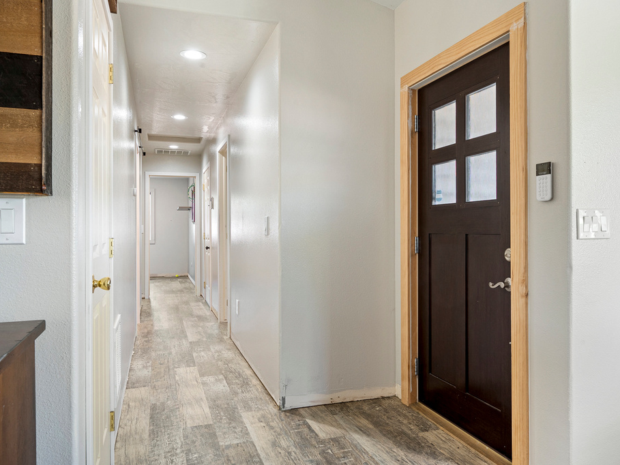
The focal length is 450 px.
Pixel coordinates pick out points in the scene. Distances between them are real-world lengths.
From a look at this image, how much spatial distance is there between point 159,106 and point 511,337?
400 centimetres

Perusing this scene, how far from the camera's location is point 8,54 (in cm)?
118

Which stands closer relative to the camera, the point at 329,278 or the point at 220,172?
the point at 329,278

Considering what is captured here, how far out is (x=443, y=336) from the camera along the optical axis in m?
2.48

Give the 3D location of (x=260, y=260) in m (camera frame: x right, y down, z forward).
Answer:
(-0.35, 0.20, 3.18)

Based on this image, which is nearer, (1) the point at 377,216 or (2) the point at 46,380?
(2) the point at 46,380

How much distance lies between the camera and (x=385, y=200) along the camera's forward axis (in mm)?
2881

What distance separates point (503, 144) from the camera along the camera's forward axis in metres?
2.01

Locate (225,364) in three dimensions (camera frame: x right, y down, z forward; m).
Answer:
(-0.68, 1.06, 3.62)

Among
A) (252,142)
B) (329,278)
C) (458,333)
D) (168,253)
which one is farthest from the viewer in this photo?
(168,253)

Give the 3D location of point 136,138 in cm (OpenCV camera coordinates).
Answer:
(-181, -98, 473)

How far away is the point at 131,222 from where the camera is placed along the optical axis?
3.96 meters

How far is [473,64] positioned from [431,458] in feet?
6.29

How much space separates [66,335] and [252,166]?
91.1 inches

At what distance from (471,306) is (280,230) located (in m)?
1.16

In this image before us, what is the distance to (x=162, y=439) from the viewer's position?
2.34 meters

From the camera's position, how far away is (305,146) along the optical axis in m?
2.75

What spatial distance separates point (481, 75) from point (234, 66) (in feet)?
6.49

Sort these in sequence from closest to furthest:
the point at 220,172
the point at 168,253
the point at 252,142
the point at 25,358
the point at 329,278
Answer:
1. the point at 25,358
2. the point at 329,278
3. the point at 252,142
4. the point at 220,172
5. the point at 168,253

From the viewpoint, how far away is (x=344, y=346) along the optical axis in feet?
9.24

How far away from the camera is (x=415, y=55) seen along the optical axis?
2.65m

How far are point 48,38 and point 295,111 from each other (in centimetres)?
165

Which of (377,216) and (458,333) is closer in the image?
(458,333)
